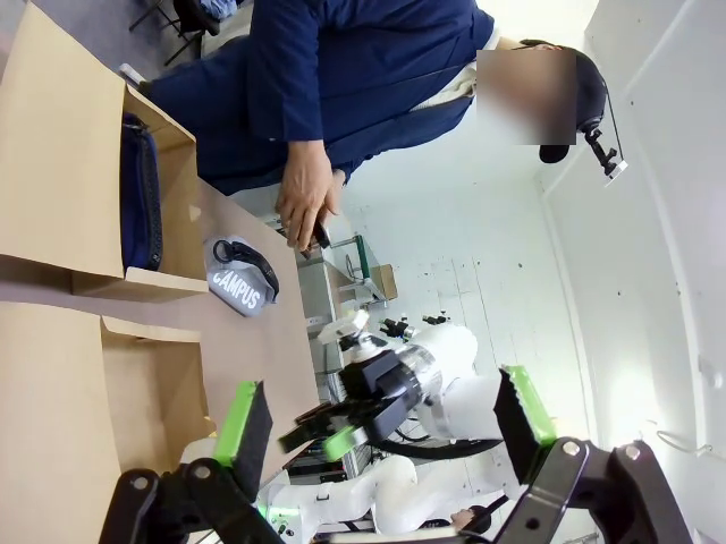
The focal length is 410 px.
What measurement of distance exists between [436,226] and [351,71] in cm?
312.3

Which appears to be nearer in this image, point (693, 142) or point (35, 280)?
point (35, 280)

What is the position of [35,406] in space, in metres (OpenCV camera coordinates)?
(-0.242, 0.095, 0.224)

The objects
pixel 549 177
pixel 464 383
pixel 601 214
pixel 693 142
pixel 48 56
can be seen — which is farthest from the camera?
pixel 549 177

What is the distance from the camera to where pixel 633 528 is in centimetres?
6.8

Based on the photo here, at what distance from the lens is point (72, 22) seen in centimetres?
118.1

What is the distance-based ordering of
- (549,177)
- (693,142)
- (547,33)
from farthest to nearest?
(549,177), (547,33), (693,142)

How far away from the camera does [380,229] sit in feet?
12.34

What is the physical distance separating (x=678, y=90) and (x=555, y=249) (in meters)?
2.13

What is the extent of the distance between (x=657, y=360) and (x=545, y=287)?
1434 mm

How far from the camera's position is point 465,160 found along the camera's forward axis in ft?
11.08

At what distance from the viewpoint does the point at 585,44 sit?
2.15 m

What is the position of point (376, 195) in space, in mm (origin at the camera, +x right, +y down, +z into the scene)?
(120, -767, 3764)

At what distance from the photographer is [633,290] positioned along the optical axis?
87.65 inches

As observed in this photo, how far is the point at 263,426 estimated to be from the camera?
0.13 metres

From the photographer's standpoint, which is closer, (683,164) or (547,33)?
(683,164)

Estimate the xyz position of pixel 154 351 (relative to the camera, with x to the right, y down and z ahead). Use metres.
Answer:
(-0.278, 0.099, 0.496)

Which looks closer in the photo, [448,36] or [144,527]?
[144,527]

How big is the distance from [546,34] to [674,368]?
2162mm

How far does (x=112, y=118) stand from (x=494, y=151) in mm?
3349

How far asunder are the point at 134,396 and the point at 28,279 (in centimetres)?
19.7

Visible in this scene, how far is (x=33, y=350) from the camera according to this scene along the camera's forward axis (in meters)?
0.23

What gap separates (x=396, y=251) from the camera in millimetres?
3659
